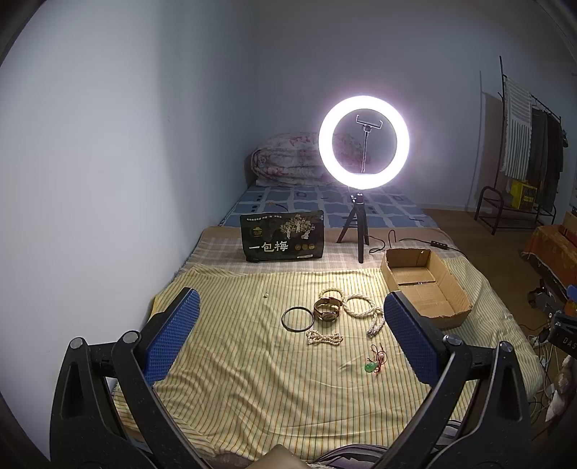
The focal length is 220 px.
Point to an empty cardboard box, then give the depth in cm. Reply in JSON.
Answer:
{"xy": [426, 285], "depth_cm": 50.6}

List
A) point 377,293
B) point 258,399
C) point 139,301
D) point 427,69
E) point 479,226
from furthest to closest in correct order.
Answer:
point 479,226 > point 427,69 > point 377,293 > point 139,301 > point 258,399

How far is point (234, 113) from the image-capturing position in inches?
41.34

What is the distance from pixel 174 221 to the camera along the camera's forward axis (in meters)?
0.589

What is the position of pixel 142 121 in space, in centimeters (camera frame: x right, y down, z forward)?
(-34.4, -25.1, 39.6)

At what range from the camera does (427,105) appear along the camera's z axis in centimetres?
145.7

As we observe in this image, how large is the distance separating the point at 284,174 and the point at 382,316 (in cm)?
107.4

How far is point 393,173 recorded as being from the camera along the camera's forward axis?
0.570 m

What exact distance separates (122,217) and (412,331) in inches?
19.78

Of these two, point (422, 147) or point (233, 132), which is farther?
point (422, 147)

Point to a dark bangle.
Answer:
(298, 318)

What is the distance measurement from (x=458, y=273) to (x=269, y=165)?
1.139 meters

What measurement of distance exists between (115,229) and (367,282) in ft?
1.987

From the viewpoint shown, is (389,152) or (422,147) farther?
(422,147)

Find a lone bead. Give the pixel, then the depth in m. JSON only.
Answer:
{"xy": [266, 295], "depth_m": 0.519}

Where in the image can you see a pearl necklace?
(362, 309)

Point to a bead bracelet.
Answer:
(331,291)

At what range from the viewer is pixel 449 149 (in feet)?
5.286

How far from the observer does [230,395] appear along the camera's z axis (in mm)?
289

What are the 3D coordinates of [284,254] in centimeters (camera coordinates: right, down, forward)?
(-1.3, 7.8, 64.5)

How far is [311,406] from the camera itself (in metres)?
0.275

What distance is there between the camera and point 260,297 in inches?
20.23

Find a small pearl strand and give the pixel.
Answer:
[325,338]
